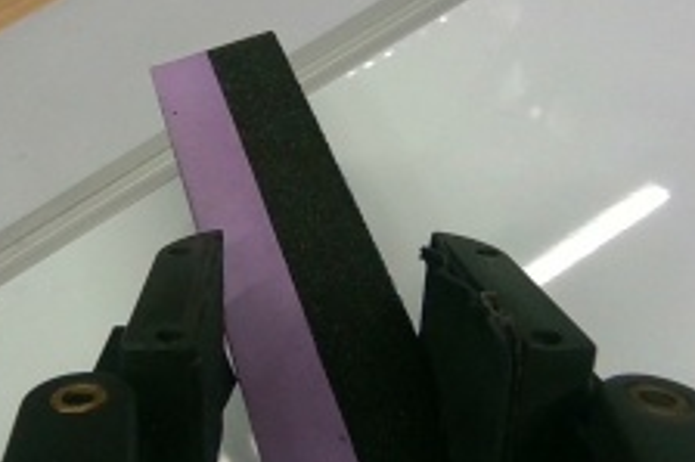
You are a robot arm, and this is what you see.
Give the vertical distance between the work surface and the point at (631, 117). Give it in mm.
0
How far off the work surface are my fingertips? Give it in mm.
45
